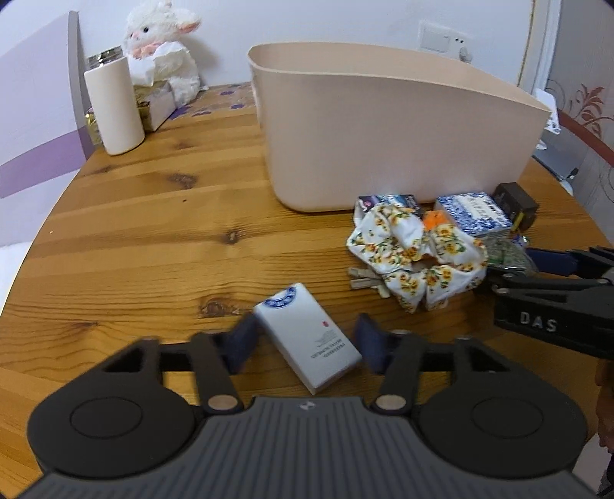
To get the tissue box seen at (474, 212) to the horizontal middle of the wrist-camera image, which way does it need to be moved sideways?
left

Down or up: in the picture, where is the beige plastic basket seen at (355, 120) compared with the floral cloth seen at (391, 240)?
up

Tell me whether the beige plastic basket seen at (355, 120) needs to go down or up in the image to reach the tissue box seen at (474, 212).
down

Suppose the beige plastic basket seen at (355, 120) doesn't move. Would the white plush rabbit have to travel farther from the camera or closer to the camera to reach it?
closer

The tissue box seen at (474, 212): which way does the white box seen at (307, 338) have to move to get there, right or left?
right

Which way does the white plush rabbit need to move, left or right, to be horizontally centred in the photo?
right

